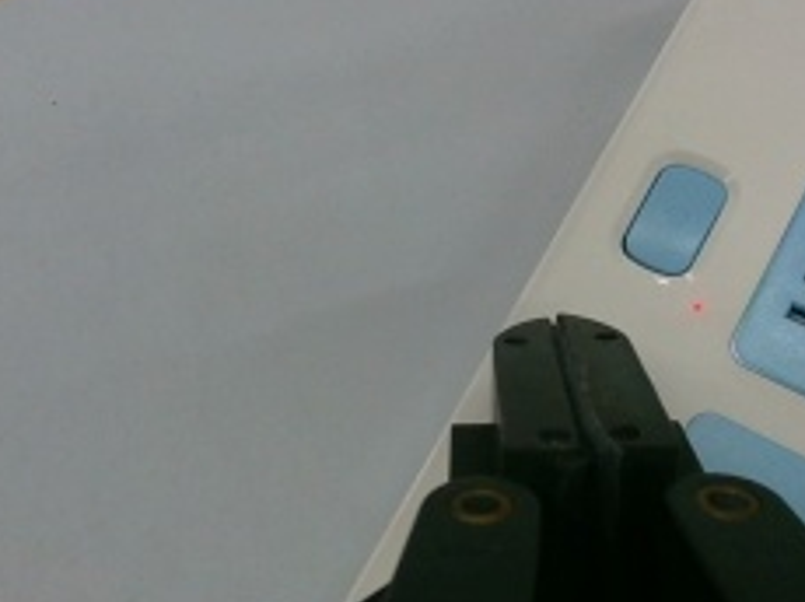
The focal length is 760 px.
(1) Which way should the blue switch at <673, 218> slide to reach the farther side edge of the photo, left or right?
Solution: Left
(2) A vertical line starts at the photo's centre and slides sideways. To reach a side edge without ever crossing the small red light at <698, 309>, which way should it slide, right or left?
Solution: Left
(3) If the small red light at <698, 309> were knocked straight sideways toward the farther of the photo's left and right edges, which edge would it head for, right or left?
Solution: Left
